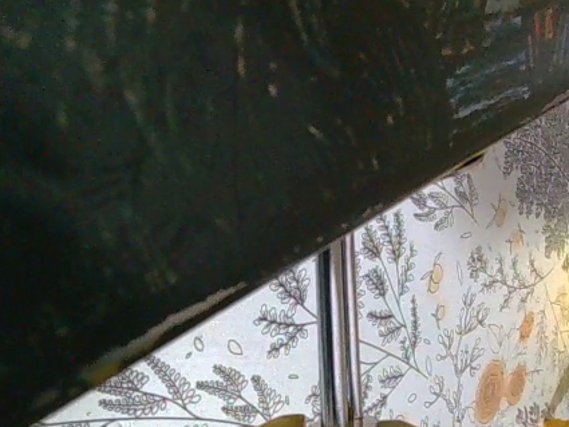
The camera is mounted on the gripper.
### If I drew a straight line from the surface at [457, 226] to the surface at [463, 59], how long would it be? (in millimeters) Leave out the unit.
187

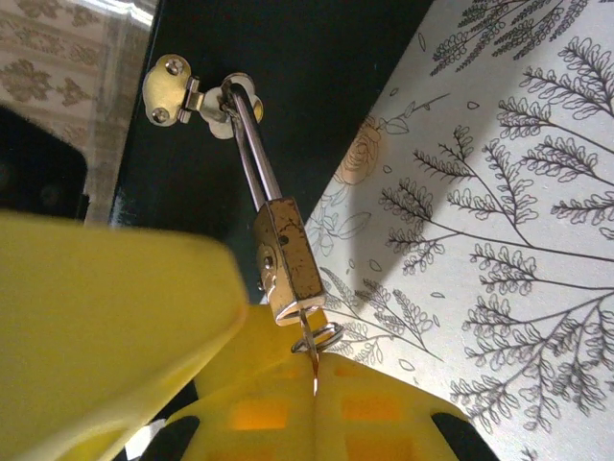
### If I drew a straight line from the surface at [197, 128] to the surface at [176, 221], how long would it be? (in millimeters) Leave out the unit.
42

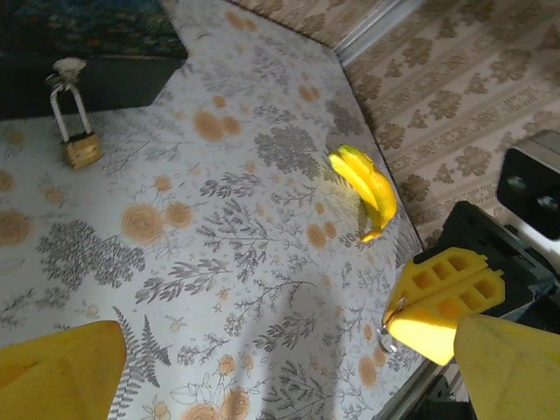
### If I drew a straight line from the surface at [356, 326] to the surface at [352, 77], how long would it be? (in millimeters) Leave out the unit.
664

